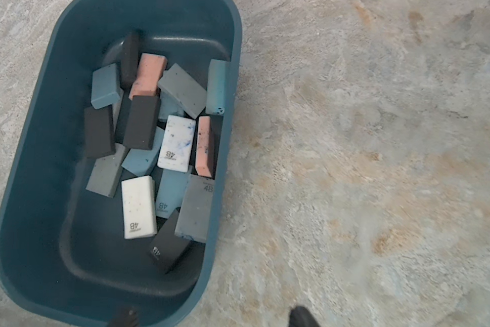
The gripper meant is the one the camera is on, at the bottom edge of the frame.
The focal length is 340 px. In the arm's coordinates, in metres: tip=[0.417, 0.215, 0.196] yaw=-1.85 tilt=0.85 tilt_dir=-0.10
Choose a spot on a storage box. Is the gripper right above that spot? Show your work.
Storage box: at (35, 195)
Going straight down, the gripper lands at: (264, 292)
Error right in the picture ≈ -0.176 m
Error up in the picture ≈ 0.066 m
Picture right, in the arm's axes = (cos(yaw), sin(yaw)) = (cos(-1.85), sin(-1.85)) = (-0.276, -0.961)
Picture up, in the arm's axes = (-sin(yaw), cos(yaw)) = (0.961, -0.276)
Move = error right * picture right + error up * picture up = -0.176 * (-0.276, -0.961) + 0.066 * (0.961, -0.276) = (0.112, 0.151) m
New position = tip + move = (0.417, 0.215) + (0.112, 0.151) = (0.529, 0.366) m
Length of the move = sqrt(0.112^2 + 0.151^2) = 0.188 m
Lined up (within 0.02 m)? 0.188 >= 0.02, so no
